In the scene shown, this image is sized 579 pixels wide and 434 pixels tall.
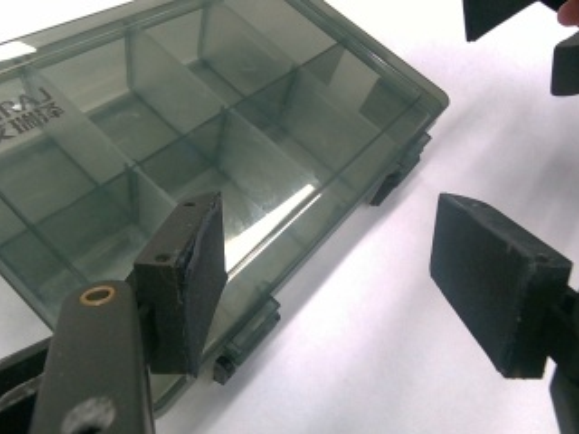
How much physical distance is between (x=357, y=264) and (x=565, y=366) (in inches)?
5.05

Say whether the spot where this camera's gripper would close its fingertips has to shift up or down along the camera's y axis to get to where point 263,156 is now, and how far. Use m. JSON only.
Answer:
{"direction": "up", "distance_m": 0.028}

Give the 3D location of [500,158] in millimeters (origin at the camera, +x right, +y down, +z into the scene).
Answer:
(145, -40, 268)

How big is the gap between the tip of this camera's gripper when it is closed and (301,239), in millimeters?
27

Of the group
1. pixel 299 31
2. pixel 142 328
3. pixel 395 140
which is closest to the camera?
pixel 142 328

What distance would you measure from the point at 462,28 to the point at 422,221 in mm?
224

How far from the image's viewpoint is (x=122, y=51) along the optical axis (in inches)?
7.19

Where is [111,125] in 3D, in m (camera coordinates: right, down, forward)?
(-0.087, -0.045, 0.191)

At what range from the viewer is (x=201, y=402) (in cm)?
14.3

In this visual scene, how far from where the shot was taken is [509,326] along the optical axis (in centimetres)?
7.2

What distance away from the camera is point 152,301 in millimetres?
71

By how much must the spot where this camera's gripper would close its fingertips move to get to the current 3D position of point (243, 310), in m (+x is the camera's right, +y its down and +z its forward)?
(-0.024, 0.026, 0.008)

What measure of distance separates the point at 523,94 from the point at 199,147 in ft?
0.926

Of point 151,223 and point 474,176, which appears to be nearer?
point 151,223

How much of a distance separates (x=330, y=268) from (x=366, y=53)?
12.2cm

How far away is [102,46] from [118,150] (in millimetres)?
66

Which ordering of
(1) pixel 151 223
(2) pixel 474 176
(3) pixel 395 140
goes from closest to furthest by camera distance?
(1) pixel 151 223 → (3) pixel 395 140 → (2) pixel 474 176

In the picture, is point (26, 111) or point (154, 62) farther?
point (154, 62)

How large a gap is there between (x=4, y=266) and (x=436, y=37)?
0.338m

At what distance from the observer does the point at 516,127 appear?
292 millimetres

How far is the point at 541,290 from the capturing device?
6.8 centimetres

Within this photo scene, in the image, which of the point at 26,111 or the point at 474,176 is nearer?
the point at 26,111

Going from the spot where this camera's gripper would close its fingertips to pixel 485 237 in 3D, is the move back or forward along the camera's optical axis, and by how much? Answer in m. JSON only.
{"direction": "back", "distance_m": 0.031}

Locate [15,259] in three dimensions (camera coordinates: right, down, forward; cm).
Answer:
(-7.8, 1.2, 11.2)

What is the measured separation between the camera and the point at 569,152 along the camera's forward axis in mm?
295

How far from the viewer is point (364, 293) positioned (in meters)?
0.185

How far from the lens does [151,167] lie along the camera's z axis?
0.482 ft
